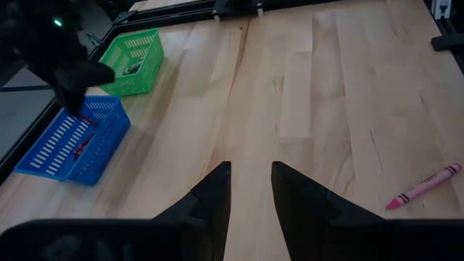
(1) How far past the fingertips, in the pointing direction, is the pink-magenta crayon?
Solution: 12.7 cm from the fingertips.
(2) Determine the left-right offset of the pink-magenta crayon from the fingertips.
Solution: Maybe 22.6 cm to the right.
